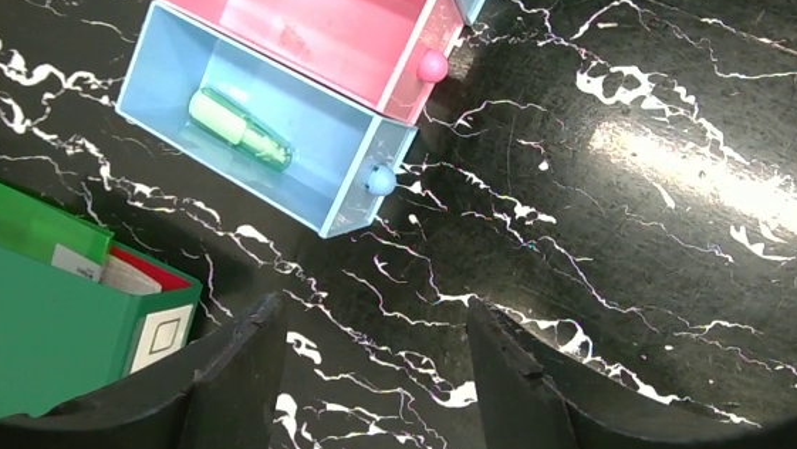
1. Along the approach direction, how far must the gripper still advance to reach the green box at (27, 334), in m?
0.098
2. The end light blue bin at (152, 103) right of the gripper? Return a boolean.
false
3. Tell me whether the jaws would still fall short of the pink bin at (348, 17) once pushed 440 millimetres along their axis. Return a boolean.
false
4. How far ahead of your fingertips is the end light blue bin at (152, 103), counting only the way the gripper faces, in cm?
22.6
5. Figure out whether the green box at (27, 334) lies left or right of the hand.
left
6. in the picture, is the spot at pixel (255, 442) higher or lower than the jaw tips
lower
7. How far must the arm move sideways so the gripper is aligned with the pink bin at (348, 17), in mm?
left: 24
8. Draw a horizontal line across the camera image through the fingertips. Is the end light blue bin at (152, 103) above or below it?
above
